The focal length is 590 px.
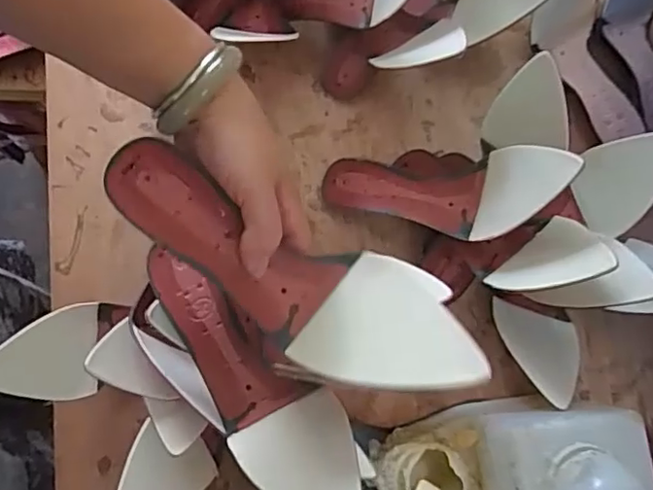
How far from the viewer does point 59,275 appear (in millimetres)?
567

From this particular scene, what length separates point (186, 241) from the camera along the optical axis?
1.160 feet

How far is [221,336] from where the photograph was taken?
0.435m

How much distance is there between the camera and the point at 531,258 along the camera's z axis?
0.512 metres

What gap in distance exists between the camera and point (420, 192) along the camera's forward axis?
1.833ft

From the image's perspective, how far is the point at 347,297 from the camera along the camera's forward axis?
371 mm

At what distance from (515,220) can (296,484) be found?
0.272m

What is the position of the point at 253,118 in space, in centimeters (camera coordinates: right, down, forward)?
(-4.3, -7.4, 34.4)

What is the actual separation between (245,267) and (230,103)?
9.9 cm

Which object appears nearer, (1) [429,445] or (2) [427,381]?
(2) [427,381]

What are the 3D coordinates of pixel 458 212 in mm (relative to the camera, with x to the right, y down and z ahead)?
(123, -30, 554)

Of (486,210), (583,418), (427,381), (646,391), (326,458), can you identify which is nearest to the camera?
(427,381)

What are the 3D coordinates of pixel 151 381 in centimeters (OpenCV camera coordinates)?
(-14.0, 10.9, 46.5)

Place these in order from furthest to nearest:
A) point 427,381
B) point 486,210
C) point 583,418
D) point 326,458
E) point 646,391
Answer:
point 646,391 > point 486,210 > point 583,418 > point 326,458 > point 427,381

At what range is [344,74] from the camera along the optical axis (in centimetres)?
62.9

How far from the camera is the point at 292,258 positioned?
1.222ft

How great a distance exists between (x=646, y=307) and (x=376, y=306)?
13.15 inches

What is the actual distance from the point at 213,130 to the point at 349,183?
0.268m

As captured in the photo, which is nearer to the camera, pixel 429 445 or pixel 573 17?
pixel 429 445

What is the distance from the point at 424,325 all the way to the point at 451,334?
0.054 ft

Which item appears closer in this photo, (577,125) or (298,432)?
(298,432)

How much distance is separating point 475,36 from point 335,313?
369 mm

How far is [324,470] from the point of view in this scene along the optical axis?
39.0 centimetres
